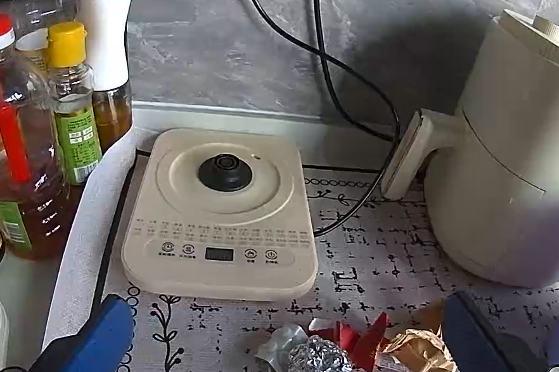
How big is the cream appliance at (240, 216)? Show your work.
Real span ≈ 16.9 cm
Edge pixels: (133, 207), (311, 223)
Span in the image = √((311 - 133)² + (223 - 207)²) = 179 px
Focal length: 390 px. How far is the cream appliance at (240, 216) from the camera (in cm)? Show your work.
Depth = focal length · real span / span in the image = 390 · 16.9 / 179 = 36.8 cm
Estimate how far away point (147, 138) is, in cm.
45.5
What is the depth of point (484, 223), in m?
0.345
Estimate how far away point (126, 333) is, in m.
0.105
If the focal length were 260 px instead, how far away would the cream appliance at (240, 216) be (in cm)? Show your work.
Depth = focal length · real span / span in the image = 260 · 16.9 / 179 = 24.5 cm
